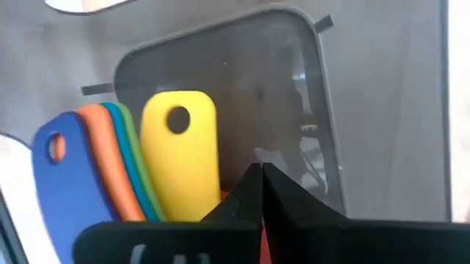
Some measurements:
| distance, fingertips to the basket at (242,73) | 0.058 m |
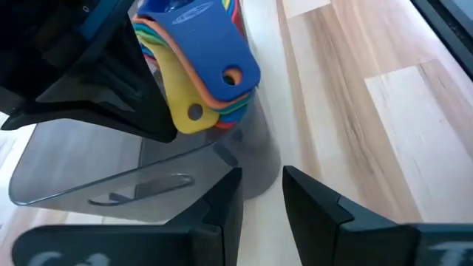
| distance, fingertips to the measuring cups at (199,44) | 0.075 m |
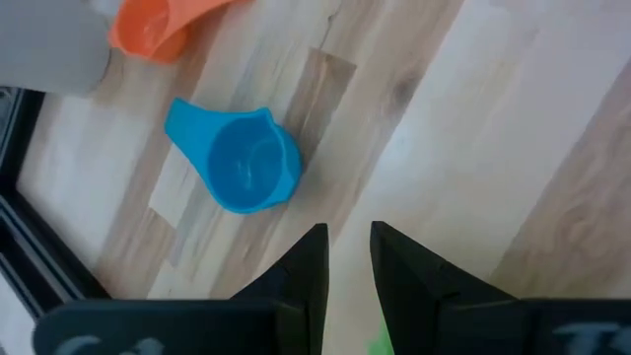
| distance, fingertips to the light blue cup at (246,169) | 0.149 m |
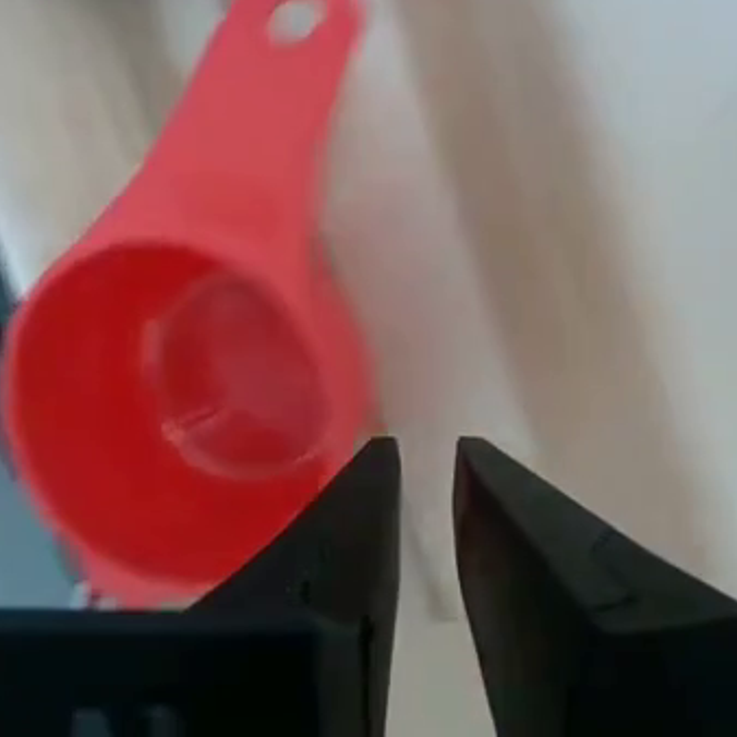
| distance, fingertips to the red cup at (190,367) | 0.118 m |
